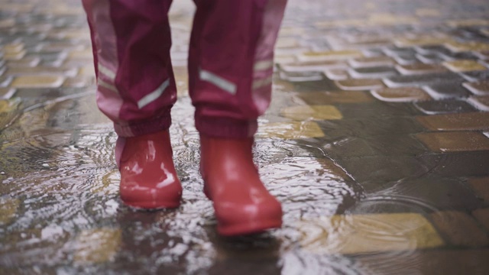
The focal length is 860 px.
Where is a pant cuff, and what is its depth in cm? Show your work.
Location: (225, 127)
Endpoints: (195, 125), (256, 129)
Span in pixels = sqrt((256 - 195)^2 + (129 - 125)^2) = 61 px
True span ≈ 7.7 cm
Distance from the camera = focal length * true span / span in pixels = 860 * 7.7 / 61 = 108.6 cm
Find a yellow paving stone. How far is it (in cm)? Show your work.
Location: (368, 233)
Endpoints: (302, 234), (437, 233)
Span in pixels = sqrt((437 - 302)^2 + (234 - 233)^2) = 135 px
True span ≈ 16.9 cm
Distance from the camera = focal length * true span / span in pixels = 860 * 16.9 / 135 = 107.7 cm
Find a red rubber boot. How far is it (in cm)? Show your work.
Location: (237, 187)
Endpoints: (212, 137), (258, 231)
Span in pixels = sqrt((258 - 212)^2 + (231 - 137)^2) = 105 px
True span ≈ 13.2 cm
Distance from the camera = focal length * true span / span in pixels = 860 * 13.2 / 105 = 108.1 cm
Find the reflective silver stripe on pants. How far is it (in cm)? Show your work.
Location: (218, 81)
Endpoints: (199, 72), (235, 90)
Span in pixels = sqrt((235 - 199)^2 + (90 - 72)^2) = 40 px
True span ≈ 5.1 cm
Distance from the camera = focal length * true span / span in pixels = 860 * 5.1 / 40 = 109.7 cm
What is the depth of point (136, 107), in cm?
112.1
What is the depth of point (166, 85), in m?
1.15
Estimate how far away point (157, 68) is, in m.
1.13
